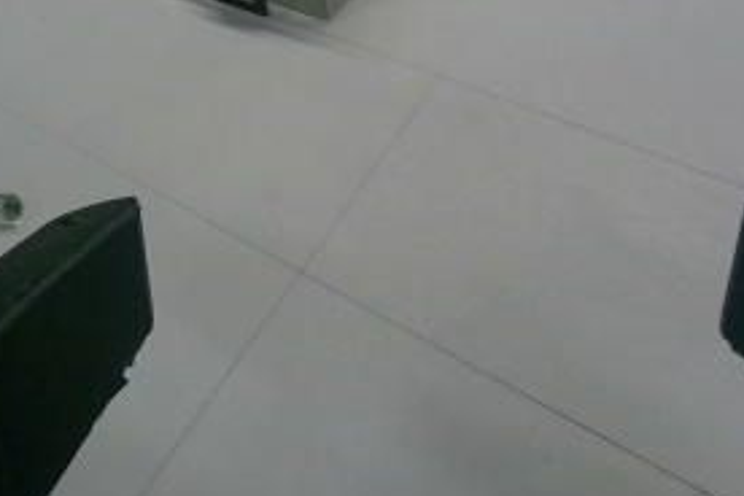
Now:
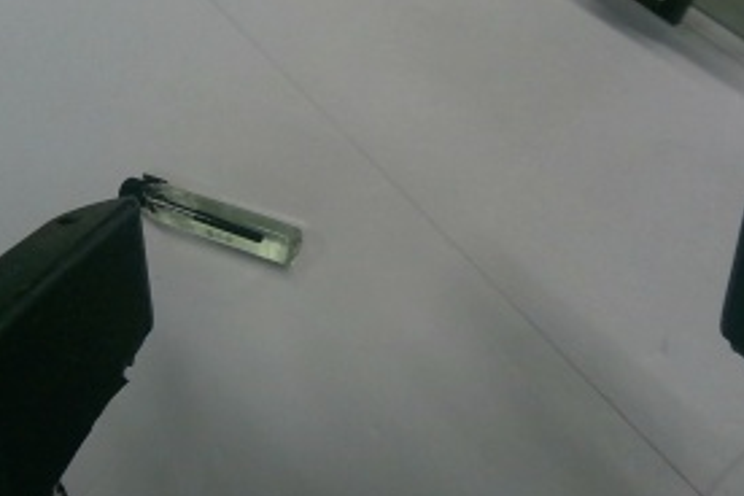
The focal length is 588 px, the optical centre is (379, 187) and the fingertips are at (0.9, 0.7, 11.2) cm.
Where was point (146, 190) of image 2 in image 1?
out of view
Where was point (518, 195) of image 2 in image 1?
[175, 138]
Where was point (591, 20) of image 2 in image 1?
[219, 28]
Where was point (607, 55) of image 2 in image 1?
[229, 44]
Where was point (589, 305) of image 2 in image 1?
[223, 188]
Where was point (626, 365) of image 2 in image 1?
[249, 213]
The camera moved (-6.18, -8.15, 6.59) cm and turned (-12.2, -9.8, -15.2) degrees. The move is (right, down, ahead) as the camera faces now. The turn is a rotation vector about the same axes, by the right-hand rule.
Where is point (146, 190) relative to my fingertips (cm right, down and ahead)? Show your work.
In image 1: out of view, so can't triangulate
Depth ≈ 15.9 cm
Right of the camera = (x − centre x) × depth / focal length = (146 − 379) × 15.9 / 588 = -6.3 cm
Down from the camera = (y − centre y) × depth / focal length = (190 − 187) × 15.9 / 588 = 0.1 cm
Offset = (right, down, depth) − fingertips = (-6.3, 0.1, 15.9) − (0.9, 0.7, 11.2) = (-7.2, -0.6, 4.7) cm
Between the fingers? no
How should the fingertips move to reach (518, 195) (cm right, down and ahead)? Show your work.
In image 1: (175, 138)
Lens distortion: small
With the camera's turn undone = (175, 138) rotated by (12.2, 9.8, 15.2) degrees = (311, -26)
Shift in y = -26 − 195 = -221 px
Pixels from centre = -26 − 187 = -213 px
Depth = (focal length × move down − pixels from centre × move ahead) / shift = (588 × (-8.15) − (-213) × 6.59) / (-221) = (-4792.2 − (-1403.67)) / (-221) = -3388.53 / (-221) = 15.3 cm
Right of the camera = (x − centre x) × depth / focal length = (518 − 379) × 15.3 / 588 = 3.6 cm
Down from the camera = (y − centre y) × depth / focal length = (195 − 187) × 15.3 / 588 = 0.2 cm
Offset = (right, down, depth) − fingertips = (3.6, 0.2, 15.3) − (0.9, 0.7, 11.2) = (2.7, -0.5, 4.1) cm
Between the fingers? no
